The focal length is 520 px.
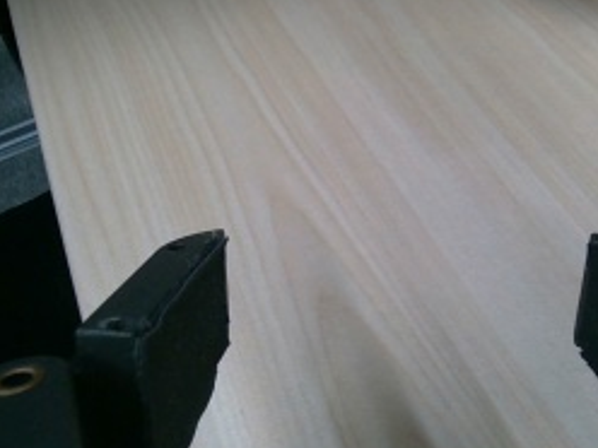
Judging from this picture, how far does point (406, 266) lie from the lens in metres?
0.156

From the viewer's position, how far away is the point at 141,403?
69 mm

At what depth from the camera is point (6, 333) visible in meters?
0.283

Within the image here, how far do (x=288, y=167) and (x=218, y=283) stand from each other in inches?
3.65

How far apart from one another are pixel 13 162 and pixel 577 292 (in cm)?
118.9

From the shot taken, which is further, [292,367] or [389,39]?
[389,39]

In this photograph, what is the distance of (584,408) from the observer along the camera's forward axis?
126 mm

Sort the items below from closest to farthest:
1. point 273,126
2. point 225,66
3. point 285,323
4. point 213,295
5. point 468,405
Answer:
point 213,295
point 468,405
point 285,323
point 273,126
point 225,66

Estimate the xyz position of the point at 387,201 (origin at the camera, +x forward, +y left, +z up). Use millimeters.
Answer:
(169, -29, 7)

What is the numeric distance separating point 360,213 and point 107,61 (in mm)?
135

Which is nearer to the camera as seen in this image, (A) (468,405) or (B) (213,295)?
(B) (213,295)

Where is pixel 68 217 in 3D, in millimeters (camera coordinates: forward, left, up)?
(191, 80, 2)

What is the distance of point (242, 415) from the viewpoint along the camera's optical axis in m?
0.144

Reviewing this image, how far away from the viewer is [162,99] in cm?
21.2

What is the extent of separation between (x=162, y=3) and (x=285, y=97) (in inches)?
3.49

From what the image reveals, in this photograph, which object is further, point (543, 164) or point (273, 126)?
point (273, 126)

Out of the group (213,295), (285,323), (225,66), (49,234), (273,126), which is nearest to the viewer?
(213,295)

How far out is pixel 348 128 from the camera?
0.614ft

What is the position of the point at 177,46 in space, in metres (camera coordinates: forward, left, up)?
(0.227, 0.051, 0.075)

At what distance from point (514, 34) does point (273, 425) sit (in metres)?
0.165

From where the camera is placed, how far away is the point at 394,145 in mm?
179

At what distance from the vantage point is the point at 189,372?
83 millimetres

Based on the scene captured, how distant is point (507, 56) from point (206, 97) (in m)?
0.117
